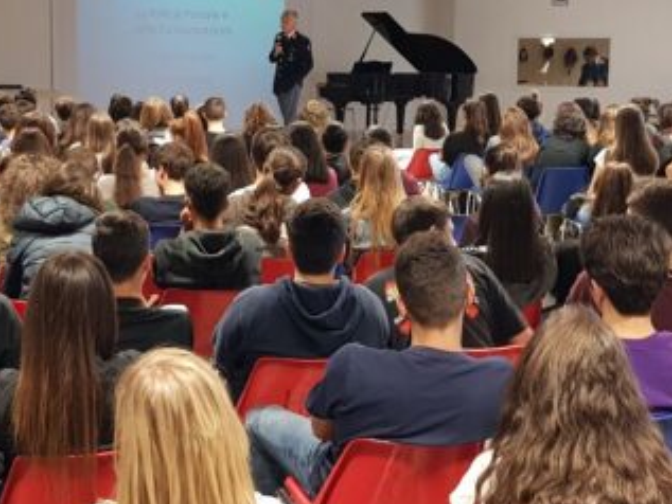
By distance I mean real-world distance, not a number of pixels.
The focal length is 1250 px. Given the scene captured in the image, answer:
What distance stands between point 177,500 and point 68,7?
14.5 metres

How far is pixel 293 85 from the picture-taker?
1580 cm

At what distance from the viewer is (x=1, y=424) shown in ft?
10.3

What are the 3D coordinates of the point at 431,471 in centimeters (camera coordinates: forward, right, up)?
(320, 24, -56)

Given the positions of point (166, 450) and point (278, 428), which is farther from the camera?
point (278, 428)

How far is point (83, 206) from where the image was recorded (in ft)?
17.4

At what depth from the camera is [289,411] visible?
3739 mm

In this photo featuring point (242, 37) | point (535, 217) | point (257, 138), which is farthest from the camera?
point (242, 37)

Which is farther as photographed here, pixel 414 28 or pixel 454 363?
pixel 414 28

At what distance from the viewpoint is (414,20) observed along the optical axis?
59.9ft

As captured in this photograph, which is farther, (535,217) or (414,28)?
(414,28)

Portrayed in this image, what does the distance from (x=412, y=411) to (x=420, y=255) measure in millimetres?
479

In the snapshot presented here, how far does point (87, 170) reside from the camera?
593 cm

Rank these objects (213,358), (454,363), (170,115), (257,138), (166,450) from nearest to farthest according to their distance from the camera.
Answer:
(166,450)
(454,363)
(213,358)
(257,138)
(170,115)

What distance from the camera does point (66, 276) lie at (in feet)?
9.98

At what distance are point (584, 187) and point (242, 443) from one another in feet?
22.7

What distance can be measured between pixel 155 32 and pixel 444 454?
44.1ft

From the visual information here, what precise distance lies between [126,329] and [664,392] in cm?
158

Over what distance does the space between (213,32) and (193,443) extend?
14480mm

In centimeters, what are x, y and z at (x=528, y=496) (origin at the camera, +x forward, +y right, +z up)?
(231, 36, -45)

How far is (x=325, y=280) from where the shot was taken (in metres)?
4.12

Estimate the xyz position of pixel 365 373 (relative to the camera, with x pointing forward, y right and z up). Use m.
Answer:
(3.13, 0.07, -0.30)

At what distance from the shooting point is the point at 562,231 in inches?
298
